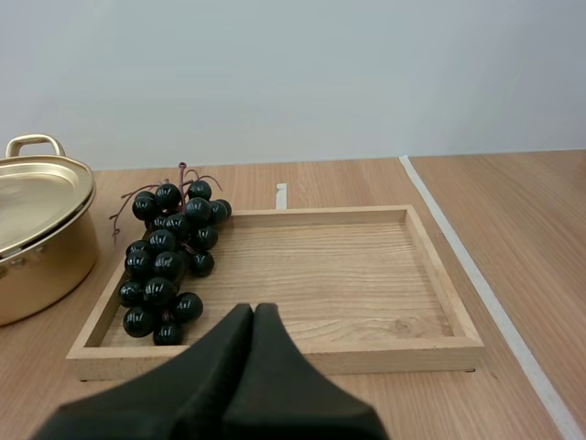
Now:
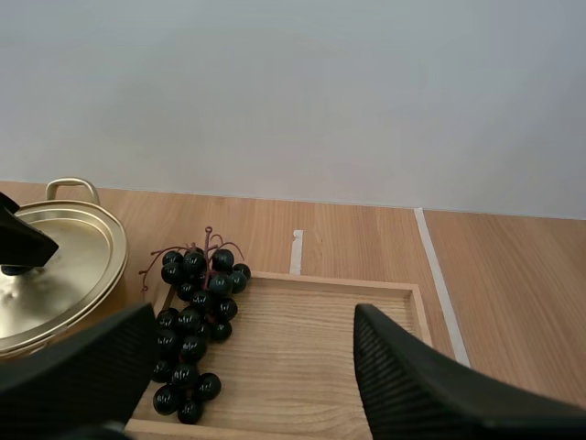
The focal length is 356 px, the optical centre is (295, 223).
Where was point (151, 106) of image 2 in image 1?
[118, 68]
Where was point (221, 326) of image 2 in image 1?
[201, 257]
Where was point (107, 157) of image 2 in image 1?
[78, 133]
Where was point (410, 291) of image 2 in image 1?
[405, 212]
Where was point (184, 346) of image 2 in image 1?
[157, 264]
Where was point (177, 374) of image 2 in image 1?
[149, 289]
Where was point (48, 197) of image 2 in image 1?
[10, 155]
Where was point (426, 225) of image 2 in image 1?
[413, 167]
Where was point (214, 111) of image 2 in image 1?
[183, 66]
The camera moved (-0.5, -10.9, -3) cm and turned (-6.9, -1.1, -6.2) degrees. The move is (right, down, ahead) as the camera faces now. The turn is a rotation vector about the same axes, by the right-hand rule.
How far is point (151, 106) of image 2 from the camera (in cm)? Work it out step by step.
Match in image 1: (118, 68)
Lens distortion: small
With the camera's turn undone = (118, 68) rotated by (6.9, 1.1, 6.2) degrees = (136, -4)
Disparity in y = -4 - 106 = -110 px
Pixels from centre = -4 - 223 = -227 px
Depth = (focal length * move down - pixels from centre * move ahead) / disparity = (356 * (-10.9) - (-227) * (-3)) / (-110) = (-3880.4 - 681) / (-110) = -4561.4 / (-110) = 41.5 cm
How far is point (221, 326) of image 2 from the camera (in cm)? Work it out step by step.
Match in image 1: (201, 257)
Lens distortion: small
With the camera's turn undone = (201, 257) rotated by (6.9, 1.1, 6.2) degrees = (208, 204)
Disparity in y = 204 - 326 = -122 px
Pixels from centre = 204 - 223 = -19 px
Depth = (focal length * move down - pixels from centre * move ahead) / disparity = (356 * (-10.9) - (-19) * (-3)) / (-122) = (-3880.4 - 57) / (-122) = -3937.4 / (-122) = 32.3 cm
